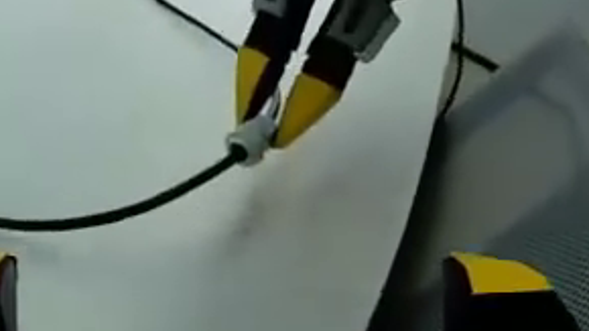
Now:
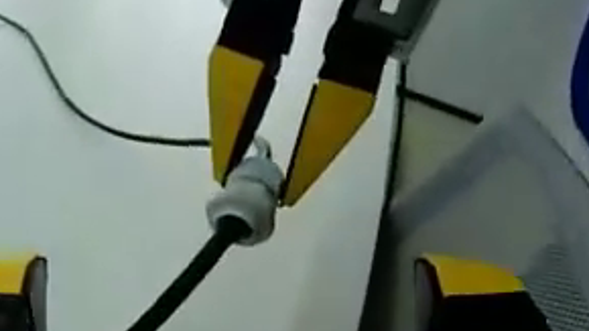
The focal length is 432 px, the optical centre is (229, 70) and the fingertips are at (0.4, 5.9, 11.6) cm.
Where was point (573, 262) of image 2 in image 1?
out of view
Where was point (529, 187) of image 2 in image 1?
[582, 105]
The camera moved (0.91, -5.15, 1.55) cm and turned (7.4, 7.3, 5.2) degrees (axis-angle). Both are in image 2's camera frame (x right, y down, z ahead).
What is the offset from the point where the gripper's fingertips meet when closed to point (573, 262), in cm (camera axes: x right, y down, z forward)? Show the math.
Match in image 1: out of view, so can't triangulate
Estimated depth: about 18.5 cm
Right of the camera: about 21.6 cm
Down from the camera: about 12.1 cm
From the fingertips = (right, down, depth) - fingertips = (21.6, 12.1, 18.5) - (0.4, 5.9, 11.6) = (21.2, 6.2, 6.9) cm
If I closed now, would that point be between the fingertips? no
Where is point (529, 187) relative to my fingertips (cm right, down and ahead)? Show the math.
Match in image 1: (582, 105)
Lens distortion: too large to triangulate
Estimated depth: about 26.2 cm
Right of the camera: about 22.8 cm
Down from the camera: about 8.9 cm
From the fingertips = (right, down, depth) - fingertips = (22.8, 8.9, 26.2) - (0.4, 5.9, 11.6) = (22.4, 3.0, 14.6) cm
If I closed now, would that point be between the fingertips? no
